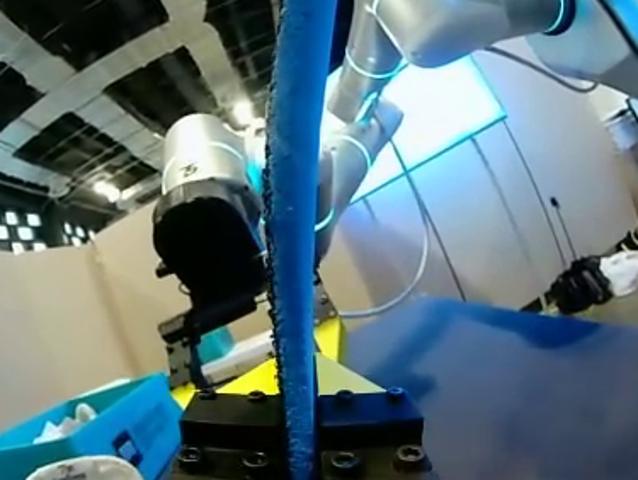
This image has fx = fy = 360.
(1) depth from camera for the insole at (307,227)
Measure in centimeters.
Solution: The insole at (307,227) is at a depth of 5.6 cm.
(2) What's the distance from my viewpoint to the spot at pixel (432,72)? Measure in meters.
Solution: The spot at pixel (432,72) has a depth from the camera of 1.470 m.
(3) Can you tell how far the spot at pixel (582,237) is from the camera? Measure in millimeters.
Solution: The z-distance from the camera to the spot at pixel (582,237) is 2023 mm.
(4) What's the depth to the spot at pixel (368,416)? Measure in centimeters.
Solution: The spot at pixel (368,416) is at a depth of 7.7 cm.
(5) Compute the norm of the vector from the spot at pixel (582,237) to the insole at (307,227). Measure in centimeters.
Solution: In the real scene, the spot at pixel (582,237) and the insole at (307,227) are separated by 269.8 cm, point to point.
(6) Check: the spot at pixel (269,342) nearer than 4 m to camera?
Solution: Yes
